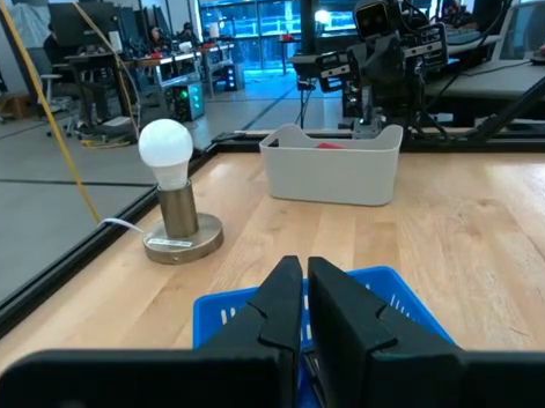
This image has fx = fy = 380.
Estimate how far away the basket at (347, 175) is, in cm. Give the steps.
Real span ≈ 18.1 cm
Edges: (264, 164), (396, 166)
Span in pixels = √((396 − 264)² + (166 − 164)²) = 132 px
Distance = focal length × real span / span in pixels = 380 × 18.1 / 132 = 52.1 cm
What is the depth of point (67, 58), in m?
3.712
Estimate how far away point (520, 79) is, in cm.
92.6
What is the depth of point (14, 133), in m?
4.952
